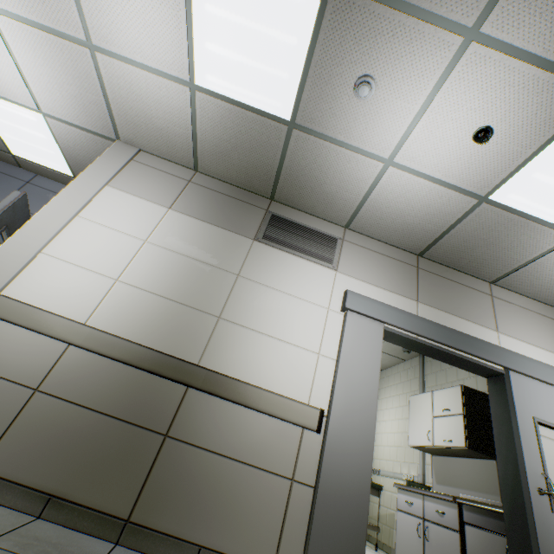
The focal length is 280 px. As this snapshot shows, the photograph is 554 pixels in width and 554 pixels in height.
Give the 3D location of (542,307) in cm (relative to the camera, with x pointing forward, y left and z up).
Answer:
(356, -341, -40)

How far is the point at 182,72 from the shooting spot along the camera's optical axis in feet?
8.34

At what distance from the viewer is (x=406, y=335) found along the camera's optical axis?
2885mm

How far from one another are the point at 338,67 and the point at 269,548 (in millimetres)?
3528

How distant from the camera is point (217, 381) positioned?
2266 millimetres

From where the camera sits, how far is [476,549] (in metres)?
2.80

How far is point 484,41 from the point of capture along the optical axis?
185 centimetres

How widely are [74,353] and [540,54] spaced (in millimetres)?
3934

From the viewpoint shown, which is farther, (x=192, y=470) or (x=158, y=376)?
(x=158, y=376)

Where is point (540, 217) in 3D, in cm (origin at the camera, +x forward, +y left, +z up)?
(269, -256, 58)

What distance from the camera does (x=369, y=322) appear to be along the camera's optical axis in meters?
2.81

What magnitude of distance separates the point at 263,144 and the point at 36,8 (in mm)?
2267

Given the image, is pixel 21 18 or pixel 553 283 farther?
pixel 553 283

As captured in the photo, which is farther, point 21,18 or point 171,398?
point 21,18

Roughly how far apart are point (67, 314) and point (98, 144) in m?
2.42

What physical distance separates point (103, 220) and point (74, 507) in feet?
7.78

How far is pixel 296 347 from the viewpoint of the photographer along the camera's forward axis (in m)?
2.61

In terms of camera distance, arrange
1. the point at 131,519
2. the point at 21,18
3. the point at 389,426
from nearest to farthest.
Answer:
the point at 131,519, the point at 21,18, the point at 389,426

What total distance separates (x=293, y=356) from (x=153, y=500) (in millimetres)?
1433

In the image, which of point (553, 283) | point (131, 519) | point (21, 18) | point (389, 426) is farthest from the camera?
point (389, 426)

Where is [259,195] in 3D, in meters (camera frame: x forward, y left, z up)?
(3.49, 0.22, 1.03)

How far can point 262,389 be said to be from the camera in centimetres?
231

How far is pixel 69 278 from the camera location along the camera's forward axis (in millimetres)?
2482
